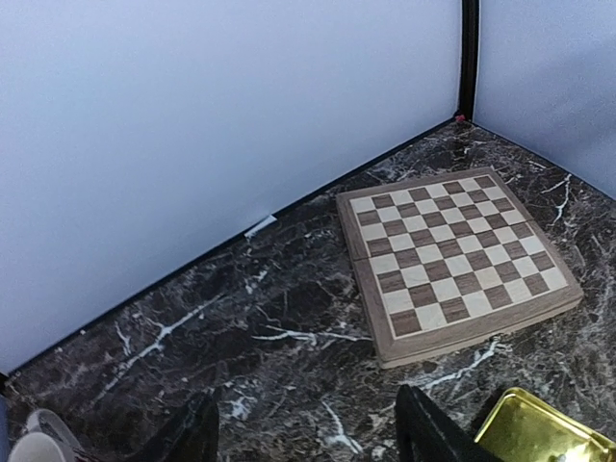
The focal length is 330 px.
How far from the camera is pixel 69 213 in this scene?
378 millimetres

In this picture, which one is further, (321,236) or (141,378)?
(321,236)

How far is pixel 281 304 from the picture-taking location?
43.0 centimetres

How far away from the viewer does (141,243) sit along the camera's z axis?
0.468m

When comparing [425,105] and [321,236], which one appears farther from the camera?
[425,105]

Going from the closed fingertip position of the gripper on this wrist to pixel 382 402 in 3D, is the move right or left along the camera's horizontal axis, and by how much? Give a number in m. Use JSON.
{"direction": "right", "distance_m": 0.086}

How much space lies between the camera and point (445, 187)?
0.497 m

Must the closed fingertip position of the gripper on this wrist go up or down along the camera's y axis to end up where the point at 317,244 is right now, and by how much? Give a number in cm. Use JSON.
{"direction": "up", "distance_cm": 3.5}

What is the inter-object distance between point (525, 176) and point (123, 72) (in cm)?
67.1

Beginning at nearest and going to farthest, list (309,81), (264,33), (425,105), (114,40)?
(114,40) → (264,33) → (309,81) → (425,105)

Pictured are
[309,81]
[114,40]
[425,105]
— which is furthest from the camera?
[425,105]

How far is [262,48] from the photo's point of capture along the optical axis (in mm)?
413

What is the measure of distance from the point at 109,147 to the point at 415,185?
458 millimetres

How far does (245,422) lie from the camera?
32.3cm

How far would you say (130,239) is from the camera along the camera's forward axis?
454 mm

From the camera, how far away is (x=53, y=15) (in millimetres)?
242

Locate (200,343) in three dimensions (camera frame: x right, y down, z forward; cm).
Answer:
(-13.1, 14.6, 40.6)

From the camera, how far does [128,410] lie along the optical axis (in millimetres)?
344

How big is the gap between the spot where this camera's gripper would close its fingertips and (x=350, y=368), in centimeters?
28.2

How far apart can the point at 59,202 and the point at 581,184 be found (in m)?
0.879

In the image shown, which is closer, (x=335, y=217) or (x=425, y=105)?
(x=335, y=217)

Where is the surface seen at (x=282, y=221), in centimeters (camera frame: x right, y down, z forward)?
(-2.8, -1.7, 54.4)

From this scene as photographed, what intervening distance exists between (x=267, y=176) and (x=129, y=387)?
38.6 cm

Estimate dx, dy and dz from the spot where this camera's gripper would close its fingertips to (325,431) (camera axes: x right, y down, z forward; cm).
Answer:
(2.5, 15.5, 21.1)

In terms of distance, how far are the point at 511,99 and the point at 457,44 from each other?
178 mm

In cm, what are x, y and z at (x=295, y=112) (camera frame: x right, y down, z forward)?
(-0.8, -19.0, 50.1)

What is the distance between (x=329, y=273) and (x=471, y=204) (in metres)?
0.242
